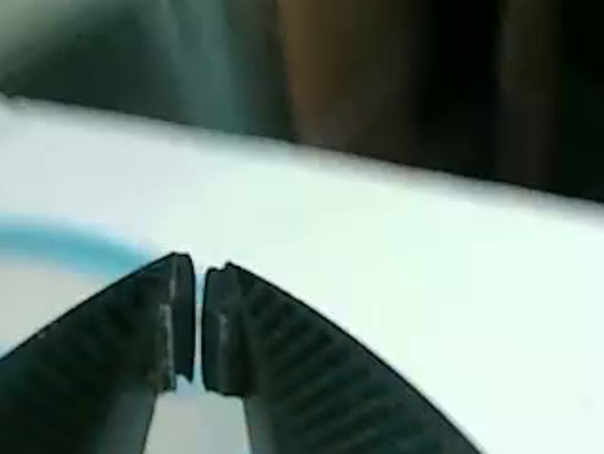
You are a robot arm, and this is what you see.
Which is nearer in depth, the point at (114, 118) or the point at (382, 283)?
point at (382, 283)
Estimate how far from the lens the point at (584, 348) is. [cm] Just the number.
45.5
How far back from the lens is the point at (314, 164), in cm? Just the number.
61.7
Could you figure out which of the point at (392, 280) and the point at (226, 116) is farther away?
point at (226, 116)
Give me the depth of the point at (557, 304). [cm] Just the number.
48.2
